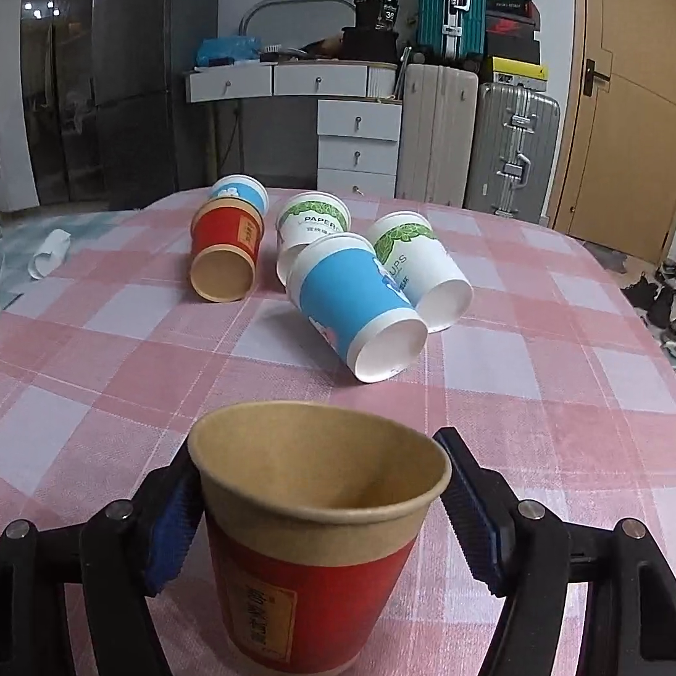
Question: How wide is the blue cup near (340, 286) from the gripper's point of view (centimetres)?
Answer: I'd say 5.5 centimeters.

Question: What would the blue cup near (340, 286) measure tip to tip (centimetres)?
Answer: I'd put the blue cup near (340, 286) at 10.2 centimeters.

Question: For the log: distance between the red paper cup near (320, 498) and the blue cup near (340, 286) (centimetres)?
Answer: My estimate is 14.0 centimeters.

